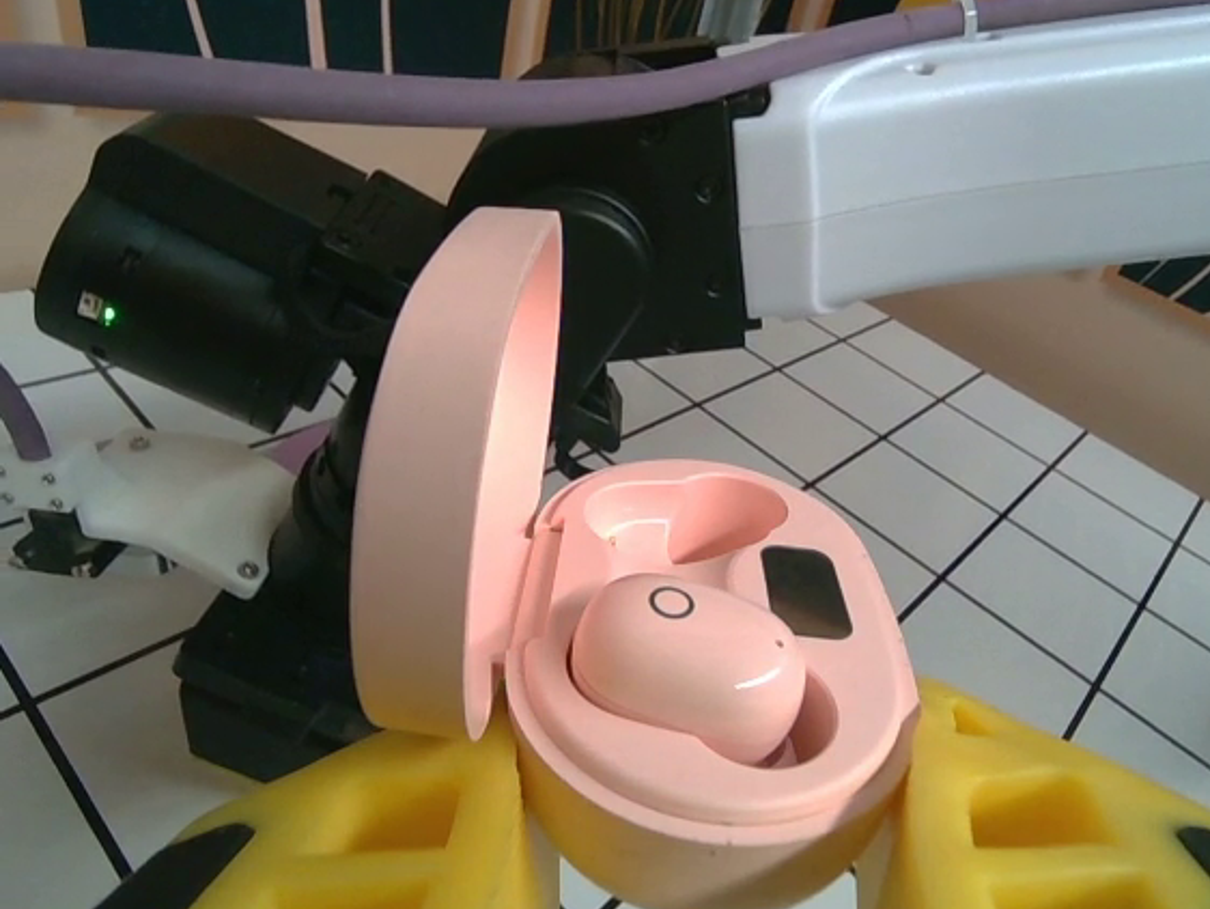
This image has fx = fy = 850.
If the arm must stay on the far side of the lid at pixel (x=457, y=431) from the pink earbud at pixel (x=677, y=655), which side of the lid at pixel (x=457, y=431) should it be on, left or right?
left
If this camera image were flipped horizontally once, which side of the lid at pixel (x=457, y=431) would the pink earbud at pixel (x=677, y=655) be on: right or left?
left
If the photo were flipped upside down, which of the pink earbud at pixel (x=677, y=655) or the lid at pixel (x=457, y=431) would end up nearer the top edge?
the pink earbud
